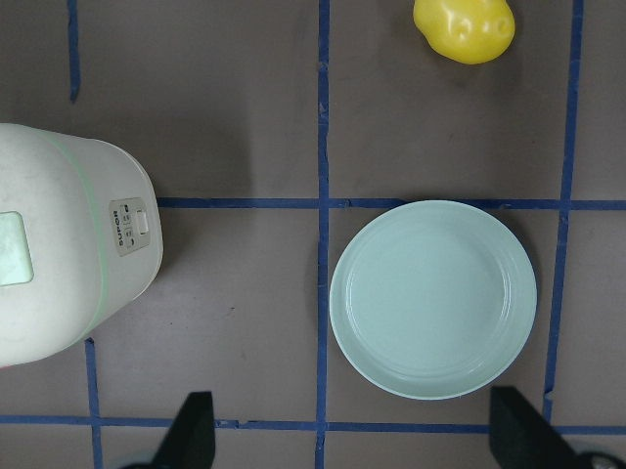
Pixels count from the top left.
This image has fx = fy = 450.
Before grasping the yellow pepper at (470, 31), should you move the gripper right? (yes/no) yes
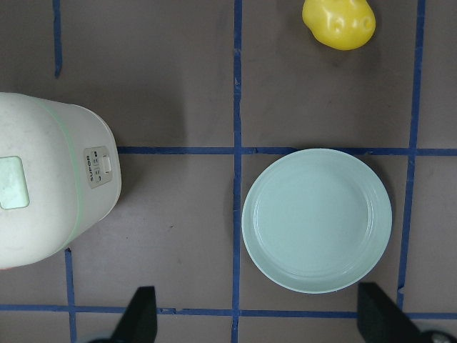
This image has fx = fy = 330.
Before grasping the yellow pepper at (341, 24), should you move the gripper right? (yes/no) yes
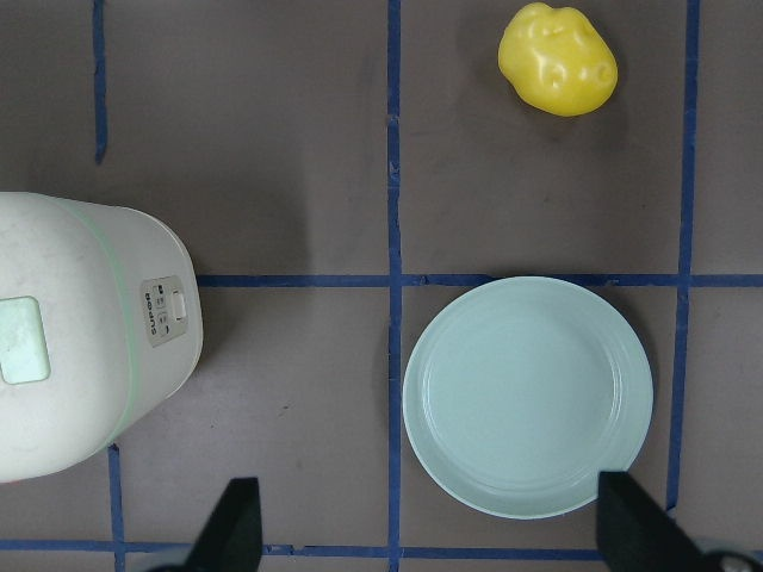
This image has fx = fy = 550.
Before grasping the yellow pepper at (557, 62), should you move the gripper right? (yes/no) yes
